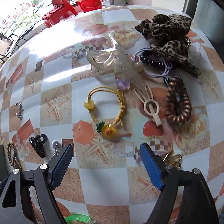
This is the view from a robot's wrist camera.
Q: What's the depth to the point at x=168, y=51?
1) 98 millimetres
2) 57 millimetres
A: 1
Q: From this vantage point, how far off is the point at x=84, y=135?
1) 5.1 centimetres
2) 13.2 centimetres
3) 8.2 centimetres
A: 2
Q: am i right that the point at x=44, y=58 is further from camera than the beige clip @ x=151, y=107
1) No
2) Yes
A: 2
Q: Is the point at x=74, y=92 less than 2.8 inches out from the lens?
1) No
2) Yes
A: 1
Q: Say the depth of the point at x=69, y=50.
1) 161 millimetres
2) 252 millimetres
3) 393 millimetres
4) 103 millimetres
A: 1
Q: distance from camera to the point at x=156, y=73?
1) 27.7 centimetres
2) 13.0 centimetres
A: 2
